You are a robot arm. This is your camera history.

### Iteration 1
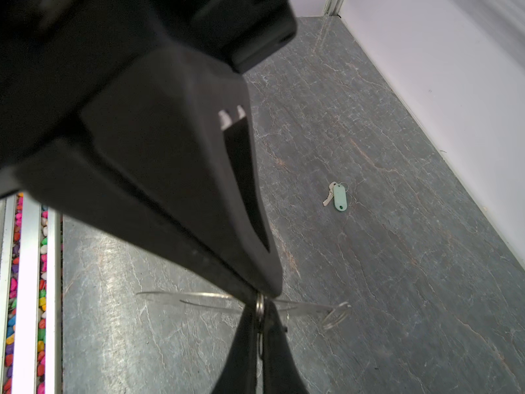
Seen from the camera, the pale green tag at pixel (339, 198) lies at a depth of 396 mm.
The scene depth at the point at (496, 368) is 332 mm.
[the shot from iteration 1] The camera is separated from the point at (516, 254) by 418 mm.

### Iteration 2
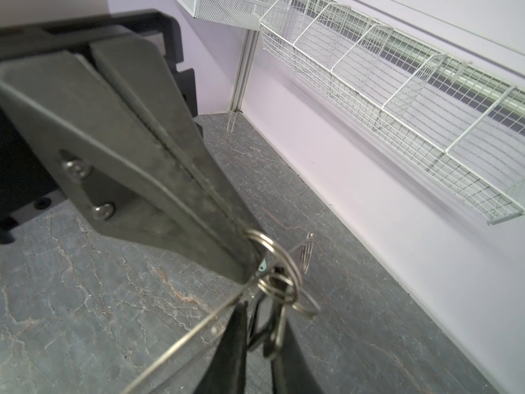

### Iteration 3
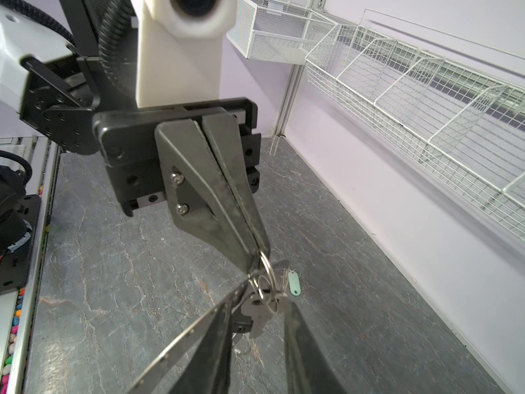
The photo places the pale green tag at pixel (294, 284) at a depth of 467 mm.
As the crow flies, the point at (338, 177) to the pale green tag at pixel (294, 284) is 381 mm.
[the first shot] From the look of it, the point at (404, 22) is 521 mm from the camera.

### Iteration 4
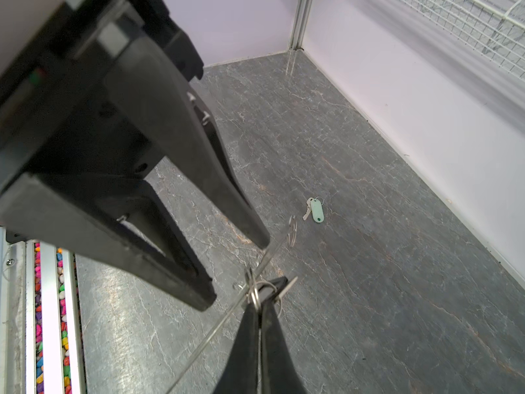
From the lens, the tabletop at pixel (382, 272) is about 409 mm away.
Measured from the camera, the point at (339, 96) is 647 mm away.
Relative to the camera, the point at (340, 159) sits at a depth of 529 mm.
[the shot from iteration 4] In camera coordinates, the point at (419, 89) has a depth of 504 mm.

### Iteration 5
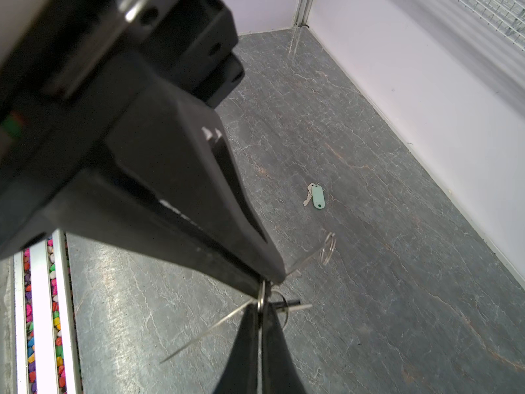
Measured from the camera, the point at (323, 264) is 387 mm away.
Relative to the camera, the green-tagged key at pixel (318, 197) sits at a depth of 438 mm.

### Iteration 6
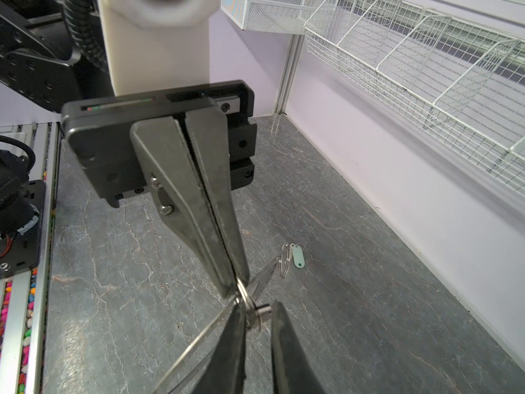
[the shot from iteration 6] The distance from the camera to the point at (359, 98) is 625 mm.
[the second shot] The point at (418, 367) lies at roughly 427 mm from the camera.
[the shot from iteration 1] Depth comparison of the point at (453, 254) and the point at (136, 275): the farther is the point at (453, 254).
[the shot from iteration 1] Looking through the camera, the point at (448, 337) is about 337 mm away.
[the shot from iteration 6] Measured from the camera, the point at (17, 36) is 130 mm away.
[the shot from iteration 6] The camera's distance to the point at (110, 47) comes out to 104 mm.
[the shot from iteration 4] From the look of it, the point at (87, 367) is 293 mm from the camera.
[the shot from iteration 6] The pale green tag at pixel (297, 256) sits 475 mm from the camera.
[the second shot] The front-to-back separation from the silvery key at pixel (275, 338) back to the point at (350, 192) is 536 mm.
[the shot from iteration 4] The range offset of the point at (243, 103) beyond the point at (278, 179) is 103 mm.
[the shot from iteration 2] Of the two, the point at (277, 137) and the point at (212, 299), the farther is the point at (277, 137).
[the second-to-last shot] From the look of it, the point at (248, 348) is 73 mm from the camera.
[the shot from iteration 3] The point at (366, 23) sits 549 mm from the camera.
